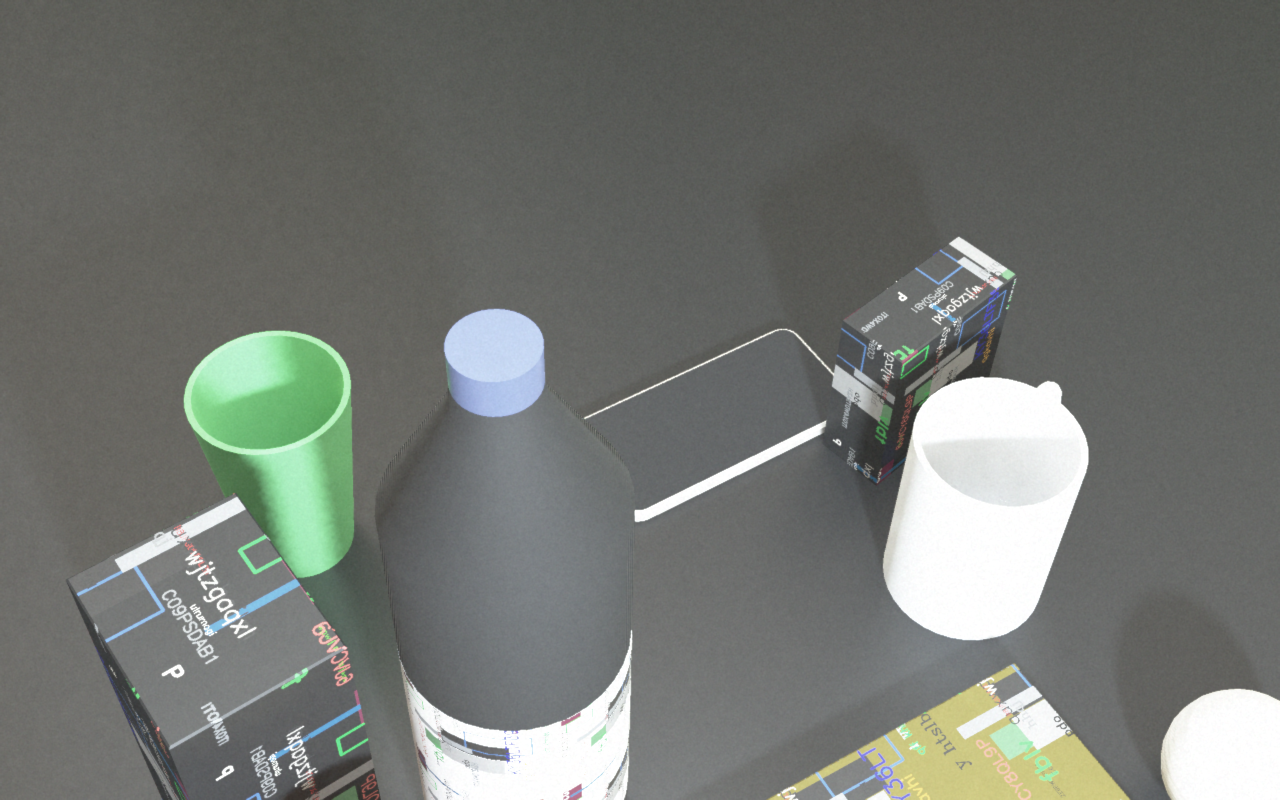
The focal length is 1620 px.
distance from camera to the spot at pixel (456, 246)?
Approximately 96.2cm
What's farther from the viewpoint: the box near (913, 353) or the spot at pixel (1231, 71)?
The spot at pixel (1231, 71)
Now find how far the box near (913, 353) is from the cup near (275, 412).
Approximately 31.2cm
Can you tell how far the mug near (970, 542) is from the camera?
Approximately 73.3cm
how far is it the mug near (970, 542) to the spot at pixel (1231, 71)
Approximately 51.6cm
Depth reading at the phone near (718, 419)?
Approximately 86.7cm
